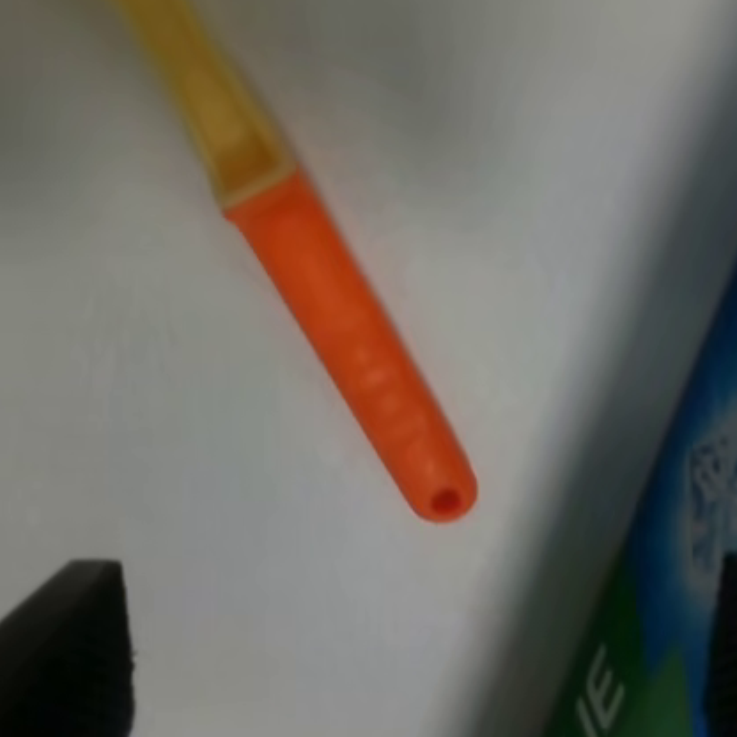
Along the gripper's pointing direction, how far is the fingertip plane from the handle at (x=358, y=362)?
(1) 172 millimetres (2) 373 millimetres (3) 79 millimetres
3
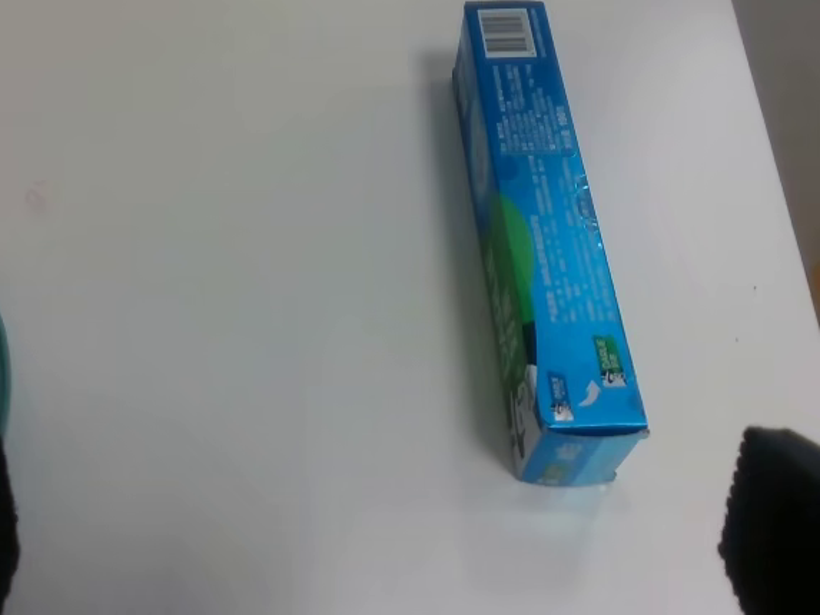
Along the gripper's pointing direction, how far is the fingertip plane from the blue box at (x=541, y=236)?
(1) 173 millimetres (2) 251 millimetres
2
